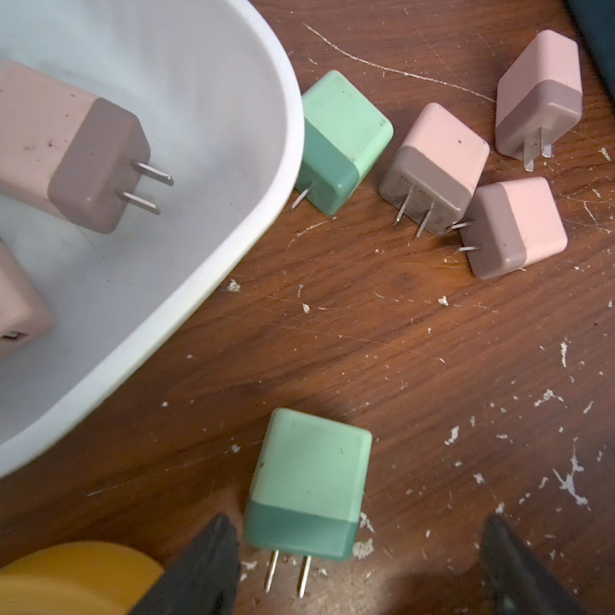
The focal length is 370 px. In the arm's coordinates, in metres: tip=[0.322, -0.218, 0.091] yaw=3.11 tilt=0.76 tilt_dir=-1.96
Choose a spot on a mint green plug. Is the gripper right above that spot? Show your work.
Mint green plug: pixel (310, 485)
Going straight down, the gripper lands at: (314, 487)
Offset right in the picture ≈ -0.002 m
Offset up in the picture ≈ 0.001 m
Picture right, in the arm's axes = (cos(yaw), sin(yaw)) = (cos(3.11), sin(3.11)) = (-1.000, 0.032)
Picture up, in the arm's axes = (-sin(yaw), cos(yaw)) = (-0.032, -1.000)
Move = offset right × picture right + offset up × picture up = -0.002 × (-1.000, 0.032) + 0.001 × (-0.032, -1.000) = (0.002, -0.001) m
New position = tip + move = (0.322, -0.218) + (0.002, -0.001) = (0.324, -0.219) m
Distance to move = √(0.002² + (-0.001)²) = 0.002 m
Lined up (within 0.02 m)? 0.002 < 0.02, so yes
